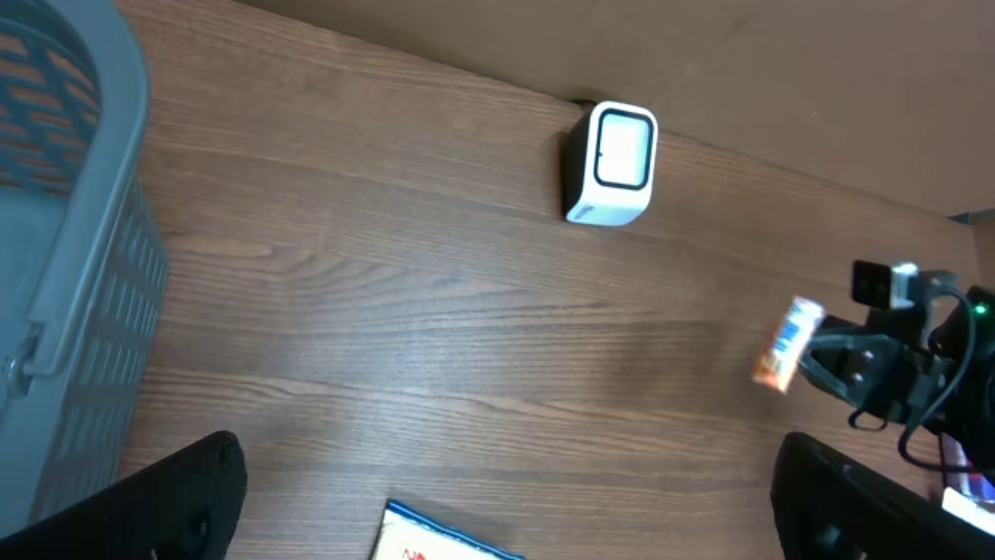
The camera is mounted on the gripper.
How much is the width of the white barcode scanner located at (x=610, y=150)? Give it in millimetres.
105mm

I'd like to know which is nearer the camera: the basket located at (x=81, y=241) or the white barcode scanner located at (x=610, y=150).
the basket

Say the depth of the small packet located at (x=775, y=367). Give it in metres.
0.394m

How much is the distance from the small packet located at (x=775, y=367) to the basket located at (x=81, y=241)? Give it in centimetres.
43.8cm

